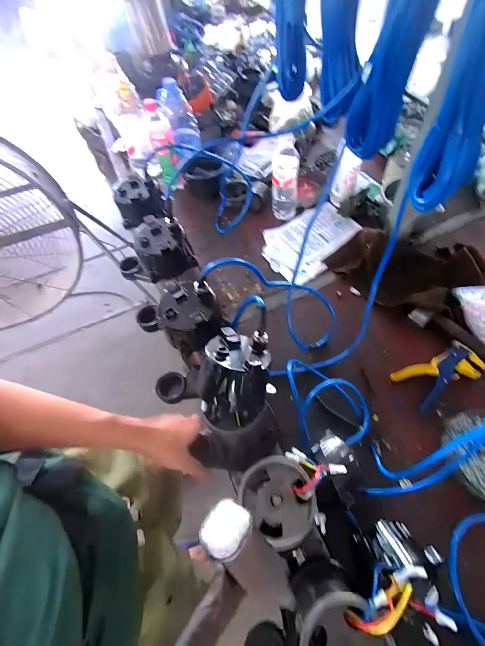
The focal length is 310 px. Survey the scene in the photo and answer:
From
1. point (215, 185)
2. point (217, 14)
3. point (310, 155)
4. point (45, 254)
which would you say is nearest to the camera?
point (215, 185)

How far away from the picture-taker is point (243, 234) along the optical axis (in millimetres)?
851

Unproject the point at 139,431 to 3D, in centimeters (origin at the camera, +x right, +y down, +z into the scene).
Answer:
(-13.7, 14.6, 44.4)

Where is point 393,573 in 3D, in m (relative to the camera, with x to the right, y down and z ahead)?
(0.175, 0.288, 0.359)

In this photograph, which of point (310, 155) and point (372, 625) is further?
point (310, 155)

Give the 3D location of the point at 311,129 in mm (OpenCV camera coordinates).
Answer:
(232, -647, 982)

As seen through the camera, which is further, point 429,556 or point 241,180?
point 241,180

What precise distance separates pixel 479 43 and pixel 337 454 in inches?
19.05

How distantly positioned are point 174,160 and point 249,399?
0.778 m

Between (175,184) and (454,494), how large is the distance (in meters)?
0.998

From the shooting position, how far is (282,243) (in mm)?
781

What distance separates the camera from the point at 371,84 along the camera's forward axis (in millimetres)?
350

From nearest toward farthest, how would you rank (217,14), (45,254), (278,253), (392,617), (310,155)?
(392,617), (278,253), (310,155), (45,254), (217,14)

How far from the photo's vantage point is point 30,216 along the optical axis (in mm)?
1170

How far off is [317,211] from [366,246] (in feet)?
0.648

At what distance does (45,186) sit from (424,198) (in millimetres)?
1234

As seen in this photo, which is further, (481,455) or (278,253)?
(278,253)

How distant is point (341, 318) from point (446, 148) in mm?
438

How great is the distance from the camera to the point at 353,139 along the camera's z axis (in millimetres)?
422

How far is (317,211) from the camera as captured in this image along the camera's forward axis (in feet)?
2.818

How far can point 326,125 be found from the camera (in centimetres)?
103.4

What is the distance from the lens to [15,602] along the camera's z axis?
0.269 metres

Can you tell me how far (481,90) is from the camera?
25.2 cm
